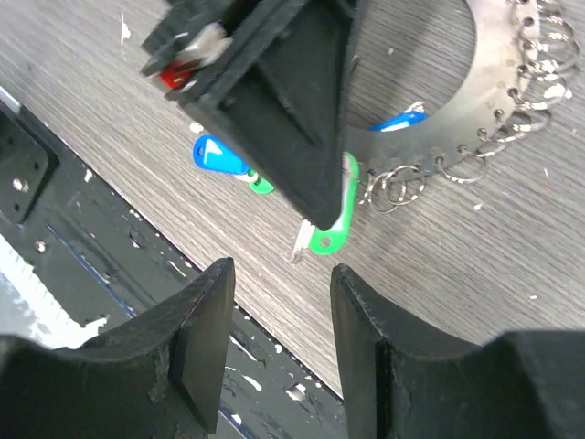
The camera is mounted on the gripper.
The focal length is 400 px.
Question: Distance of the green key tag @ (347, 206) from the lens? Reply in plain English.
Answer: Relative to the camera, the green key tag @ (347, 206) sits at a depth of 18.9 cm.

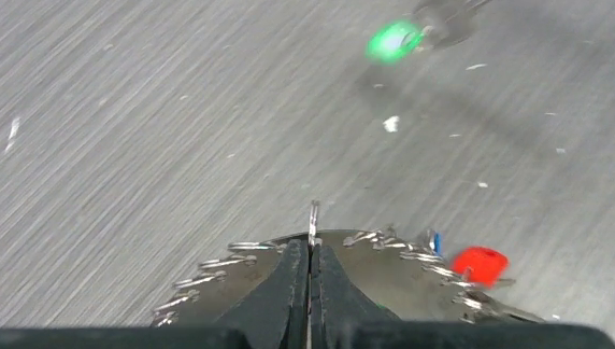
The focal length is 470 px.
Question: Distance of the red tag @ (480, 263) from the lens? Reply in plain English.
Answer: Relative to the camera, the red tag @ (480, 263) sits at a depth of 23.7 cm.

